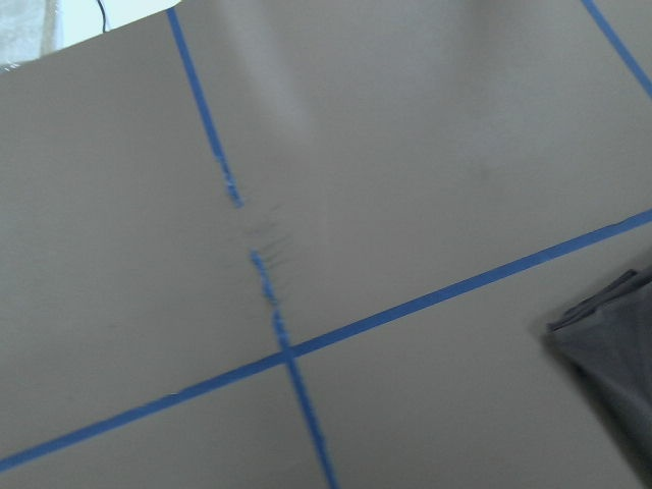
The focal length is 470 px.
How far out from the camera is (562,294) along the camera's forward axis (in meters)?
0.39

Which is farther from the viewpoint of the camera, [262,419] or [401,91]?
[401,91]

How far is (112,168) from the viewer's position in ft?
1.56

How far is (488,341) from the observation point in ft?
1.27

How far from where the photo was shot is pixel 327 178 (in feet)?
1.46

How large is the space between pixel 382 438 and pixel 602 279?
223 mm

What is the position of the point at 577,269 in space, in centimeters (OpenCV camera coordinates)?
(20.9, 1.9, 39.5)

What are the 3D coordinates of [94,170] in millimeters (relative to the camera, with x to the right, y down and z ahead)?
(-234, -77, 478)

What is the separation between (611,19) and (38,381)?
63.7 cm

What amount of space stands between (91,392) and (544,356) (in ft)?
1.26

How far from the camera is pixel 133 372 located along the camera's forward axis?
41.6 centimetres

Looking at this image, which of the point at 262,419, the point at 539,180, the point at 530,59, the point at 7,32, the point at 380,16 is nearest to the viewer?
the point at 262,419

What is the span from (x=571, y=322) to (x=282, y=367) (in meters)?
0.24

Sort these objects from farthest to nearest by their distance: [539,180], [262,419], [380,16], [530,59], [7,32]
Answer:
[7,32]
[380,16]
[530,59]
[539,180]
[262,419]

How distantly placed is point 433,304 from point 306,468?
169 mm

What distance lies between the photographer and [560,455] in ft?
1.18

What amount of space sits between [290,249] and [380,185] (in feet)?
0.33

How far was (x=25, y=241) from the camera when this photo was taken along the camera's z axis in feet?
1.53

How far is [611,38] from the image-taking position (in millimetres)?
452

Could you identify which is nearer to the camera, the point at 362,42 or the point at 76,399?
the point at 76,399

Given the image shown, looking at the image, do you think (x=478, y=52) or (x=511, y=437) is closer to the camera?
(x=511, y=437)

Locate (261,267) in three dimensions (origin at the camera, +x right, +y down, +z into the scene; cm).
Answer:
(-5.9, 1.8, 42.9)

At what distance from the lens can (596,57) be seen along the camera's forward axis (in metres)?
0.45
